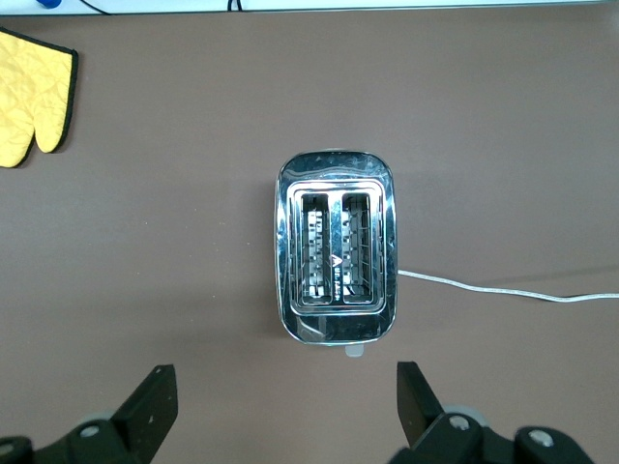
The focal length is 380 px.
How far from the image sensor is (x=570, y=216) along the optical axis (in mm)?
657

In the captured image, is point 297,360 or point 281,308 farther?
point 297,360

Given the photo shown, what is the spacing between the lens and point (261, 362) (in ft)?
2.15

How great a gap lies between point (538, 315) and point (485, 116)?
365mm

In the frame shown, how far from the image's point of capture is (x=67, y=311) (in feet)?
2.14

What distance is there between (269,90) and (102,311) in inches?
19.20

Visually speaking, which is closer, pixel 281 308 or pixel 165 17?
pixel 281 308

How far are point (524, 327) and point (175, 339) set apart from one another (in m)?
0.62

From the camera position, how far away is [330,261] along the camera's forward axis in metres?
0.47

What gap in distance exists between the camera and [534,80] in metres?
0.66

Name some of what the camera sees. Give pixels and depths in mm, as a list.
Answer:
- toaster [335, 246]: 474 mm

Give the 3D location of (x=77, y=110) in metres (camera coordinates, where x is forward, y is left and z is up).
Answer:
(0.653, 0.412, 0.217)

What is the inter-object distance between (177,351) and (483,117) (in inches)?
26.70

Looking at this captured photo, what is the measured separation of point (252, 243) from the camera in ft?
2.15

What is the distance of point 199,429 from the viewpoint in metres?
0.66

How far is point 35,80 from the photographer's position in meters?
0.64

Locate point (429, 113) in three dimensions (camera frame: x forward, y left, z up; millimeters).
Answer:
(657, -208, 211)
